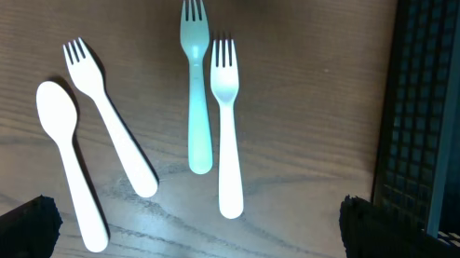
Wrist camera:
Does reaching the white spoon at (x=58, y=115) mean moving the hand left or right?

left

What's the distance from the claw tips to the black basket at (x=432, y=188) (cm)?

19.8

Along the approach direction, how far is the white fork at (x=223, y=67) past the fingertips (cm)?

19.3

Does reaching the white fork at (x=223, y=67) mean moving the hand left or right?

right

Self-check: in my camera frame, up or down to aim at the mint fork at (x=195, y=21)?

up

